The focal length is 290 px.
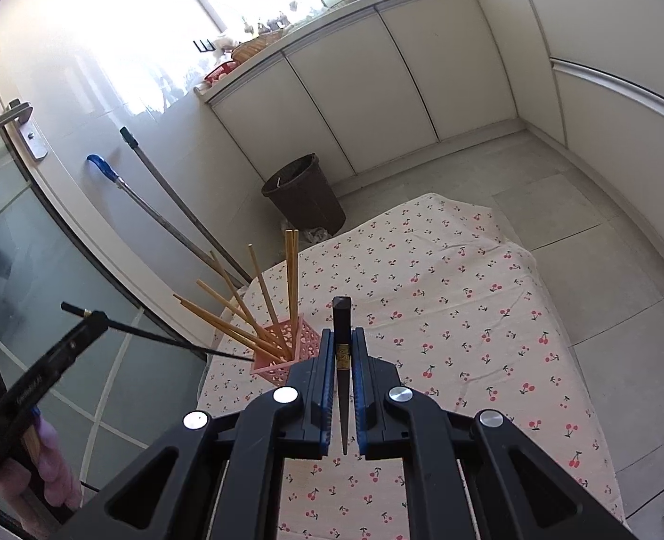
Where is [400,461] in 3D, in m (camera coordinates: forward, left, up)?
(0.268, -0.074, -0.214)

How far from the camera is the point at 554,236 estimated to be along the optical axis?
2.008 feet

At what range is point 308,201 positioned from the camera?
41.63 inches

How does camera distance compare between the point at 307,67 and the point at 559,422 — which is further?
the point at 307,67

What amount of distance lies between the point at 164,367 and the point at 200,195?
2.014 ft

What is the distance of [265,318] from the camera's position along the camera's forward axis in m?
0.571

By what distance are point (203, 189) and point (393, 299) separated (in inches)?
31.67

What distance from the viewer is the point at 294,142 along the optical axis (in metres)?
1.157

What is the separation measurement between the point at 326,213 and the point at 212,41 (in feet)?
4.126

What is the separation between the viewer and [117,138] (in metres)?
0.604

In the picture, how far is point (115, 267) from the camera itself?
1.486 ft

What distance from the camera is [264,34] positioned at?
922mm

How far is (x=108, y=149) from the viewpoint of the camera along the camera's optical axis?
22.60 inches

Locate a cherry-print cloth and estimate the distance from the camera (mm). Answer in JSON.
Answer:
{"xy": [442, 296], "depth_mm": 393}

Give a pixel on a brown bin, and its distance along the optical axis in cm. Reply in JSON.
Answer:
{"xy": [303, 192], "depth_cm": 102.7}

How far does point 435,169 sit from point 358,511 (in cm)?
120.6

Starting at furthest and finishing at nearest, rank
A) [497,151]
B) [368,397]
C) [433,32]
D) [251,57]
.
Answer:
[497,151], [251,57], [433,32], [368,397]

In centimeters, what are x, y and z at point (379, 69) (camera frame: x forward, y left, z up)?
(91.1, -17.4, 76.6)

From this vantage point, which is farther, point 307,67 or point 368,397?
point 307,67

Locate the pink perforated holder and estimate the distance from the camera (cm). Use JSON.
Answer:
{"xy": [285, 350], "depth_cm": 37.2}
